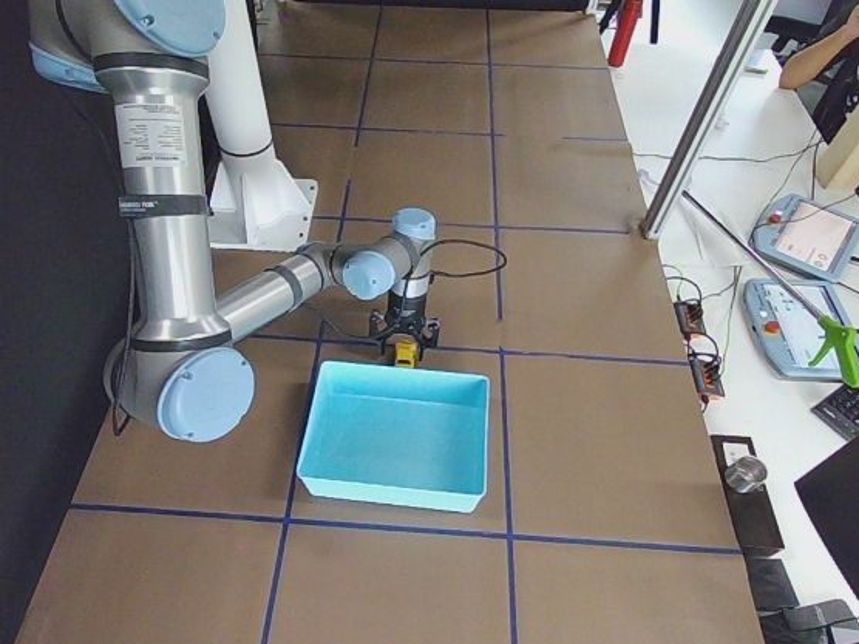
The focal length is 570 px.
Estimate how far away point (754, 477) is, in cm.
109.1
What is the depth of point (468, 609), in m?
0.94
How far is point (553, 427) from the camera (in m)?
1.13
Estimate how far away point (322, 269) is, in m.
0.99
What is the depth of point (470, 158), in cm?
163.2
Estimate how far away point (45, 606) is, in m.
0.94
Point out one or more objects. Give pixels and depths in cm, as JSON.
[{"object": "metal cylinder weight", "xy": [748, 473], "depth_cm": 109.5}, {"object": "black keyboard", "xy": [845, 410], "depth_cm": 126.2}, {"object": "reacher grabber tool green handle", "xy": [831, 329], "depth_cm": 125.1}, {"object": "aluminium frame post", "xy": [746, 27], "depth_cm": 102.1}, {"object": "red cylinder bottle", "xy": [628, 23], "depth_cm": 201.9}]
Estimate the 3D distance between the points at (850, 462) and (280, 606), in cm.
93.1
